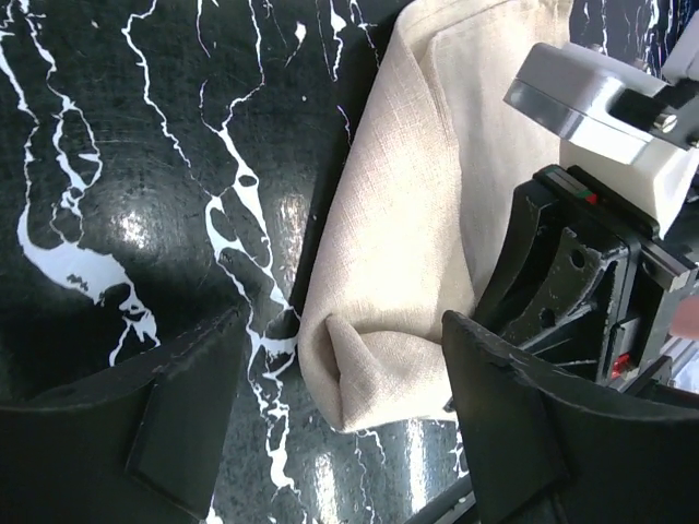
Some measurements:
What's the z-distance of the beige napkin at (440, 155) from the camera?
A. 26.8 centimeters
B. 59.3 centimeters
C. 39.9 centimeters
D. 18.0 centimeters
D

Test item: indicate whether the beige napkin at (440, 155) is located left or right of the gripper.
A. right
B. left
A

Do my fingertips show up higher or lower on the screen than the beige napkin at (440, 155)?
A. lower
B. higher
A

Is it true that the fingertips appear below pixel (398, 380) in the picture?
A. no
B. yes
A

